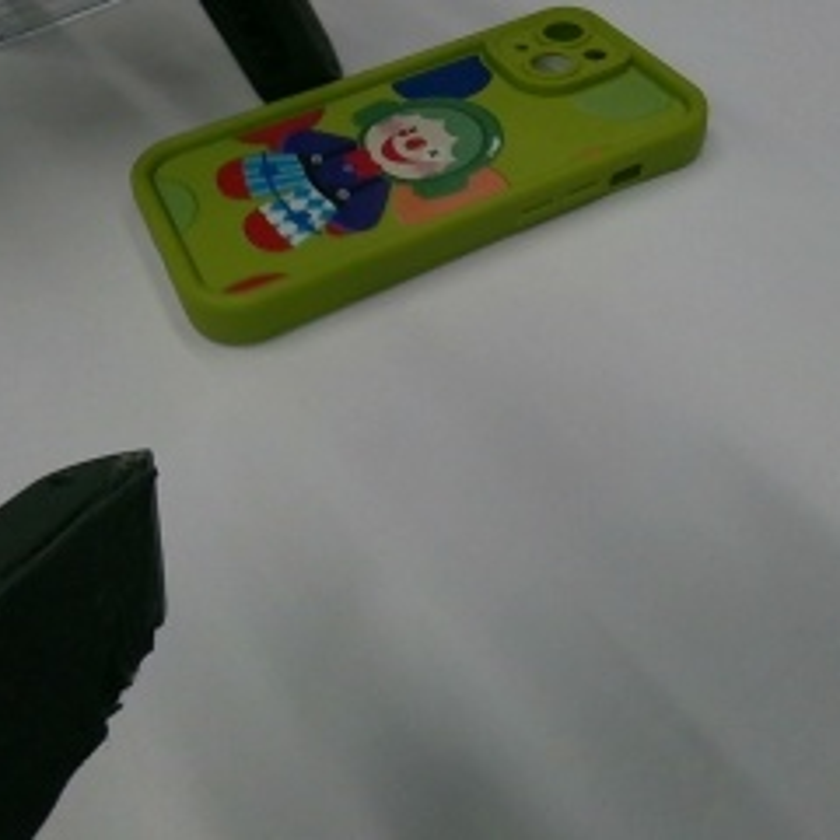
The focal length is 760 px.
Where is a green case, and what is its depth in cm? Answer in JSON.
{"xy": [309, 201], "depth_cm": 19.8}
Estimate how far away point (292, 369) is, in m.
0.179
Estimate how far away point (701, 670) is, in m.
0.132
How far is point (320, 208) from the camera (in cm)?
19.6
